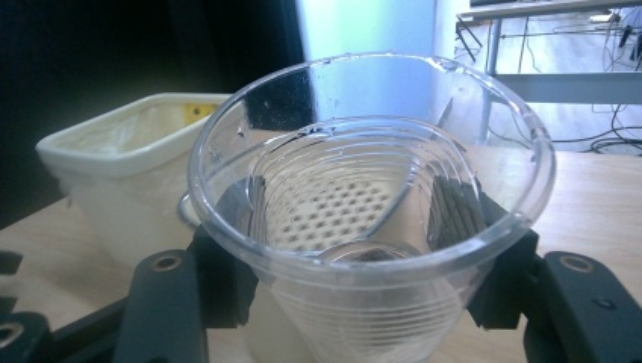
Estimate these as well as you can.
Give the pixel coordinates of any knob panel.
knob panel not visible

At which pixel can you see any open tub, and how far away, in cm?
(126, 170), 26 cm

